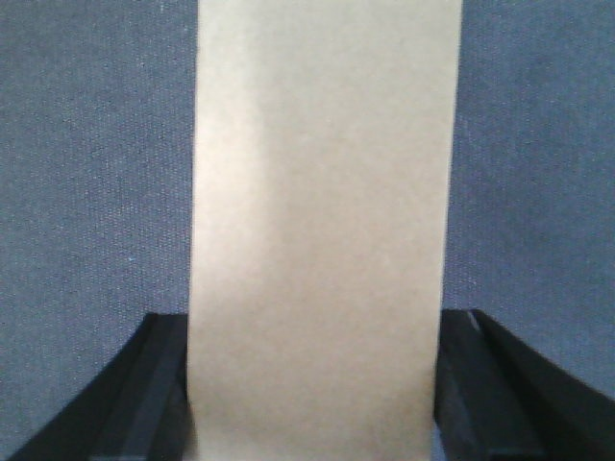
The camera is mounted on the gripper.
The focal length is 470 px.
**What depth would a depth sensor at the camera report for the spot at x=602, y=39?
A) 20.6 inches
B) 9.6 inches
C) 4.4 inches**
B)

**Depth order question: does the spot at x=90, y=232 come after the spot at x=100, y=383 going away from the camera?
A) No
B) Yes**
B)

**Can you tell if the spot at x=97, y=248 is more than 5 inches away from the camera?
A) Yes
B) No**
A)

**How far away from the viewer does the spot at x=383, y=278 sit?
A) 3.5 inches
B) 2.3 inches
C) 5.3 inches**
A)

**Could you estimate how far the spot at x=340, y=151 is from the camera?
A) 3.5 inches
B) 14.6 inches
C) 7.1 inches
D) 30.1 inches**
A)

**distance from camera to the spot at x=411, y=206?
A) 5.1 inches
B) 7.4 inches
C) 3.5 inches
D) 10.9 inches**
C)

**Let me check the distance from the spot at x=411, y=206 to the spot at x=97, y=248.
A) 2.2 inches
B) 4.3 inches
C) 8.5 inches
D) 1.1 inches**
C)

